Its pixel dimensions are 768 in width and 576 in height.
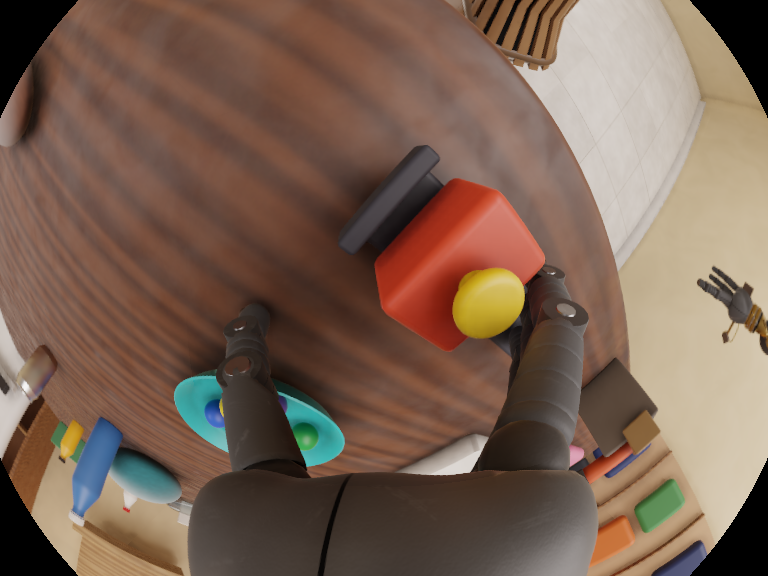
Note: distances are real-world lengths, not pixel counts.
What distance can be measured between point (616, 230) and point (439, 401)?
68.74 inches

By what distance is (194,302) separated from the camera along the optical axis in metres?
0.13

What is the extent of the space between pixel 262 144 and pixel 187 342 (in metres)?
0.15

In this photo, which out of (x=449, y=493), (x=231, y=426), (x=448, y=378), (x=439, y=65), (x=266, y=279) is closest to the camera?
(x=449, y=493)

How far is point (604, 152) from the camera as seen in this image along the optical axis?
2.797 feet

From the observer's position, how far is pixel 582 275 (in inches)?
6.11

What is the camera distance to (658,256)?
2.939ft

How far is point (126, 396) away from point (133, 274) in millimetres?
227

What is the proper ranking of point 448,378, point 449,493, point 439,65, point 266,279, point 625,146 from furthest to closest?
point 625,146 > point 448,378 > point 266,279 > point 439,65 > point 449,493

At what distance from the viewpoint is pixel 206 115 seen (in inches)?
3.25

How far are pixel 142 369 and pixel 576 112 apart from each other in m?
1.60

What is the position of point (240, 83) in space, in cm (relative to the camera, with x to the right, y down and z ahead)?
(-6.8, -9.7, 7.8)

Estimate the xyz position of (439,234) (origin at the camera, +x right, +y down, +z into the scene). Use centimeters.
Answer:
(1.7, -1.6, 7.3)

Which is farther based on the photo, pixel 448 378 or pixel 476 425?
pixel 476 425

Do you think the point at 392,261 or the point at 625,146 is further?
the point at 625,146

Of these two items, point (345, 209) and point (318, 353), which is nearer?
point (345, 209)

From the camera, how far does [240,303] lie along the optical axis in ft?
0.45

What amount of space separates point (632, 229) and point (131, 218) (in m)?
2.15

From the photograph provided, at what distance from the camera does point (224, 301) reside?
0.14 metres

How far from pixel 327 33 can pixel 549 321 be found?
14.8 centimetres

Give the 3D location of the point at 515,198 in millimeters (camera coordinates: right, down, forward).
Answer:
(74, -50, 122)

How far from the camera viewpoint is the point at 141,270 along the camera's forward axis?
115 millimetres

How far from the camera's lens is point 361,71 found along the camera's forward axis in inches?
3.34
